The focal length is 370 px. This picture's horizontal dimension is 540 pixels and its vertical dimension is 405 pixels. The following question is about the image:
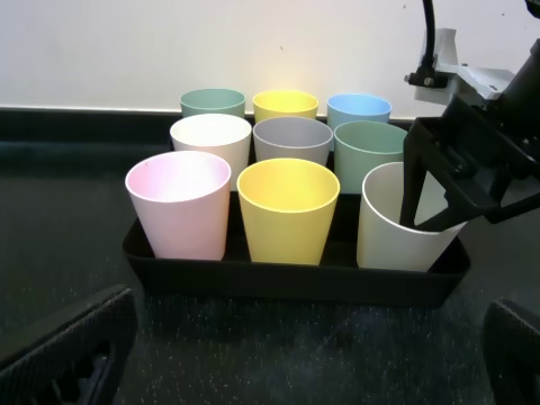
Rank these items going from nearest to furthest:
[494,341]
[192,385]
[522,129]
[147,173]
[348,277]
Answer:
[494,341] → [522,129] → [192,385] → [348,277] → [147,173]

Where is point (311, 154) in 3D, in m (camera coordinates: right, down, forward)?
(0.037, -0.042, 0.321)

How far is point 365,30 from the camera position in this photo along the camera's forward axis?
1.400ft

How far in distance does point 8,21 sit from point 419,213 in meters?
0.49

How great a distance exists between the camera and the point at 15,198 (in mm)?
405

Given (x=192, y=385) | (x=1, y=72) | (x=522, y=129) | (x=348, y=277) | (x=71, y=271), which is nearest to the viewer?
(x=522, y=129)

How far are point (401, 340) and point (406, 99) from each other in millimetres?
330

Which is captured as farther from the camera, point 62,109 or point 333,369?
point 62,109

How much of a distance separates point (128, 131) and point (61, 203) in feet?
0.46

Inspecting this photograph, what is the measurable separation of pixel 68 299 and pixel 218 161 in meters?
0.16

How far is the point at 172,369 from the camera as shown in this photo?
0.787 feet

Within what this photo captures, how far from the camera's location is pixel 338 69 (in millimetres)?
451

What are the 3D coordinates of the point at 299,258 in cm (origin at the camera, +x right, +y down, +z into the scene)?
(2.2, 4.1, 26.8)

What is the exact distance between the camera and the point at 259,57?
17.56 inches

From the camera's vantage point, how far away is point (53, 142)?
1.648 feet

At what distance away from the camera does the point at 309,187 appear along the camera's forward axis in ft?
0.96

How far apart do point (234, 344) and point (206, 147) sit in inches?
6.40

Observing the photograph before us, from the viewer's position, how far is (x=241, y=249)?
33.6cm

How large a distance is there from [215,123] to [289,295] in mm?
186

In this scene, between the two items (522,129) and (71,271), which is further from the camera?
(71,271)

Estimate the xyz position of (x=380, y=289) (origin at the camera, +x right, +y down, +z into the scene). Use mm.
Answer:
(85, 66, 273)

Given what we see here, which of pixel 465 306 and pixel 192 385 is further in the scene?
pixel 465 306

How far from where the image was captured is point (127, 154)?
1.607 ft
